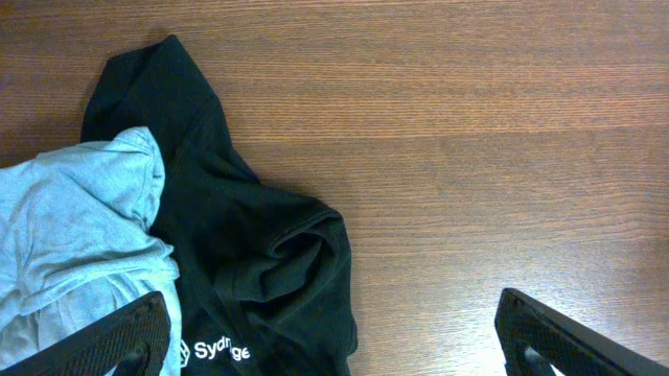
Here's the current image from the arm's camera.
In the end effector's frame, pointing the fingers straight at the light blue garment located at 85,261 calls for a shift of 17.4 cm left and 7.7 cm down.
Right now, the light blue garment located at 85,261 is 22.4 cm from the gripper tips.
